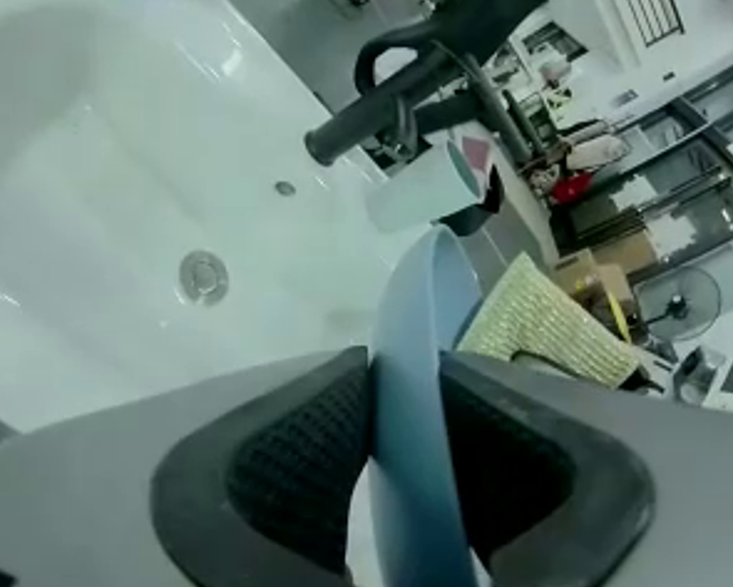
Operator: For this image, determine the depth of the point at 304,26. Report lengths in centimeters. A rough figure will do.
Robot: Estimated at 145 cm.
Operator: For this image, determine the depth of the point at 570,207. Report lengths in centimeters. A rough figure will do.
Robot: Estimated at 441 cm.
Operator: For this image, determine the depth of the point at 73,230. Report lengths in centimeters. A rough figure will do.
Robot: Estimated at 29 cm.
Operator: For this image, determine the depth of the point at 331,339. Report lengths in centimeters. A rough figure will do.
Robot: Estimated at 49 cm.
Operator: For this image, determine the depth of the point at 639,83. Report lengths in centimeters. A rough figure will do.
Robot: Estimated at 398 cm.
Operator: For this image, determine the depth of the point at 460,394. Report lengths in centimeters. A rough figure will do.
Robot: Estimated at 10 cm.
